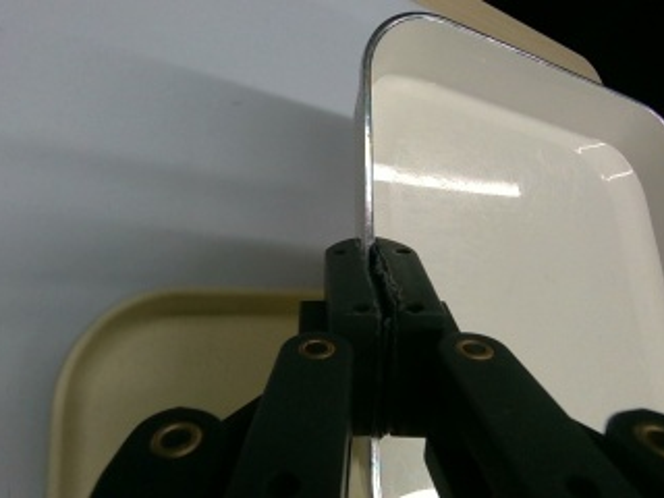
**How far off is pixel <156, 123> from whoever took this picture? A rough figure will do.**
About 182 mm

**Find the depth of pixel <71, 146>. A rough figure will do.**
About 160 mm

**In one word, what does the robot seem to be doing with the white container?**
Gripping

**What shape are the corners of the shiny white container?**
The corners are smoothly rounded.

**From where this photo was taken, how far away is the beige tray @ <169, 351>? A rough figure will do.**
About 151 mm

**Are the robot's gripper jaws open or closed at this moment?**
Closed on a rim

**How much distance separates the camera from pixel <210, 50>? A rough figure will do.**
About 212 mm

